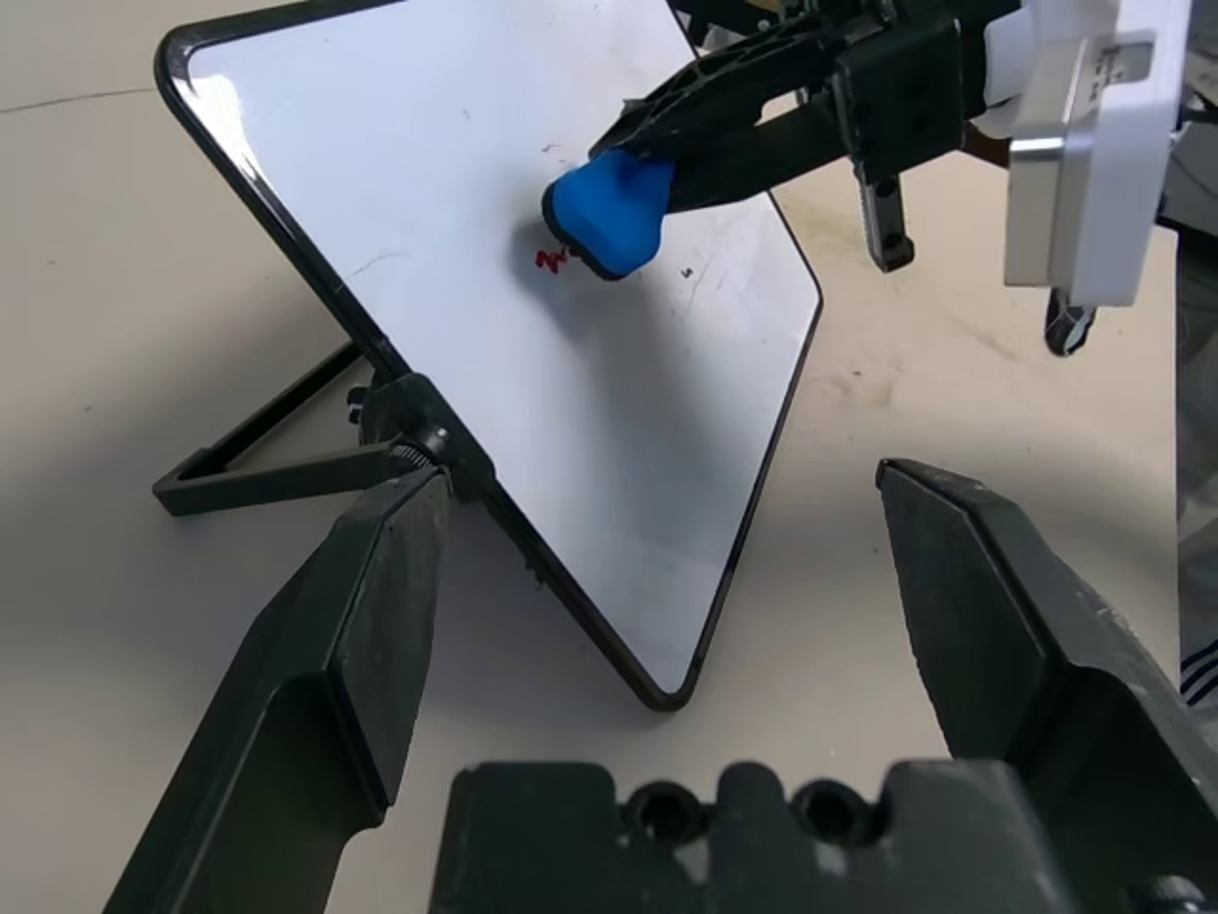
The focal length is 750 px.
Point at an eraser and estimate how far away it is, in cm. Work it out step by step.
Location: (609, 212)
Endpoints: (590, 269), (616, 150)
Size in the image = √((616 - 590)² + (269 - 150)²) = 122 px
Actual size ≈ 2.0 cm
Depth = focal length · actual size / size in the image = 750 · 2.0 / 122 = 12.3 cm
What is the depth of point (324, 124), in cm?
9.6
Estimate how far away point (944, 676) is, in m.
0.086
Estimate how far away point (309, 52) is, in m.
0.097
